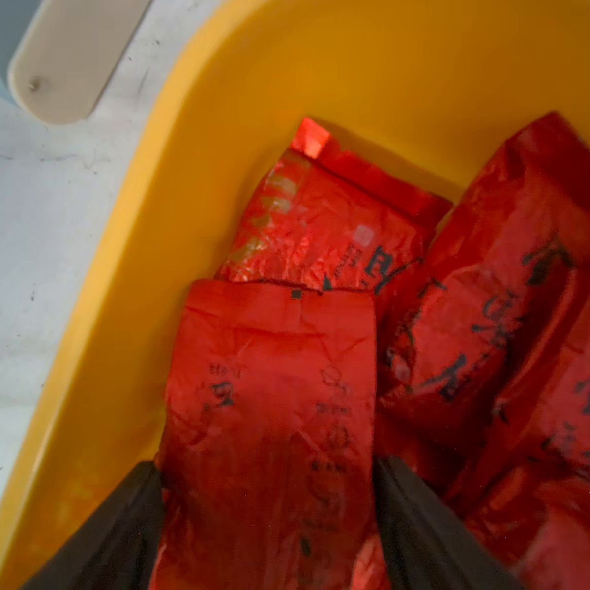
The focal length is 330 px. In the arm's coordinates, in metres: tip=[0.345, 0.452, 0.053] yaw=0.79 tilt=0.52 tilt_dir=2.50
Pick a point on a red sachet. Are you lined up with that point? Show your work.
Red sachet: pixel (267, 445)
Going straight down, the gripper lands at: (268, 476)
Error right in the picture: about 0.001 m
Error up in the picture: about 0.012 m
Picture right, in the arm's axes = (cos(yaw), sin(yaw)) = (cos(0.79), sin(0.79)) = (0.704, 0.710)
Picture up, in the arm's axes = (-sin(yaw), cos(yaw)) = (-0.710, 0.704)
Move = error right * picture right + error up * picture up = 0.001 * (0.704, 0.710) + 0.012 * (-0.710, 0.704) = (-0.008, 0.009) m
New position = tip + move = (0.345, 0.452) + (-0.008, 0.009) = (0.337, 0.461) m
Length of the move = sqrt((-0.008)^2 + 0.009^2) = 0.012 m
Lined up (within 0.02 m)? 0.012 < 0.02, so yes
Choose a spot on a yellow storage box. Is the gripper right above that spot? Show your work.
Yellow storage box: pixel (430, 74)
Going straight down, the gripper lands at: (268, 476)
Error right in the picture: about 0.042 m
Error up in the picture: about 0.101 m
Picture right, in the arm's axes = (cos(yaw), sin(yaw)) = (cos(0.79), sin(0.79)) = (0.704, 0.710)
Picture up, in the arm's axes = (-sin(yaw), cos(yaw)) = (-0.710, 0.704)
Move = error right * picture right + error up * picture up = 0.042 * (0.704, 0.710) + 0.101 * (-0.710, 0.704) = (-0.042, 0.101) m
New position = tip + move = (0.345, 0.452) + (-0.042, 0.101) = (0.303, 0.553) m
Length of the move = sqrt((-0.042)^2 + 0.101^2) = 0.109 m
Lined up (within 0.02 m)? 0.109 >= 0.02, so no
